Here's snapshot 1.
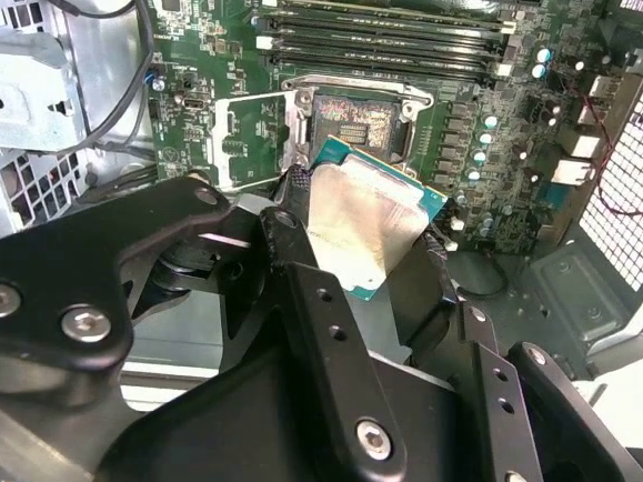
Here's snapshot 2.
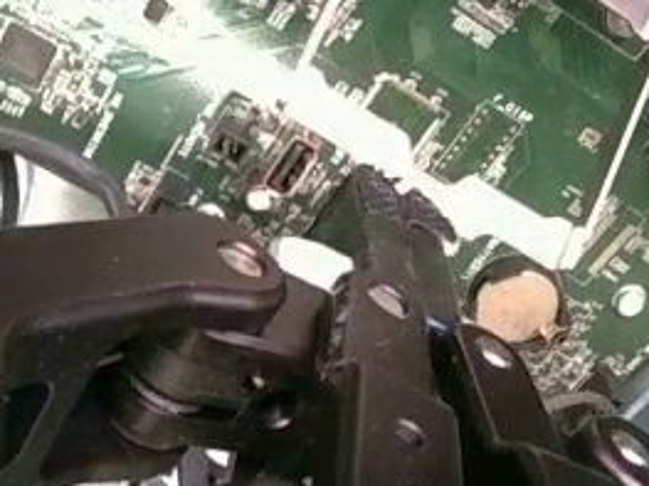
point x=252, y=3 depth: 20.0 centimeters
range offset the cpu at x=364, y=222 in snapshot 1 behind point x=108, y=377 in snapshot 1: 8.1 centimeters
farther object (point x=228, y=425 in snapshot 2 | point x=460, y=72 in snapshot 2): point x=460, y=72 in snapshot 2
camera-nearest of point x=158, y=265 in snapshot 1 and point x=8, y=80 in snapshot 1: point x=158, y=265 in snapshot 1
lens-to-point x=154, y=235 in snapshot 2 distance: 10.9 centimeters
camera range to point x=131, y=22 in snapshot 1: 28.9 centimeters
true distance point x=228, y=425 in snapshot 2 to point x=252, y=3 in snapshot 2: 11.2 centimeters
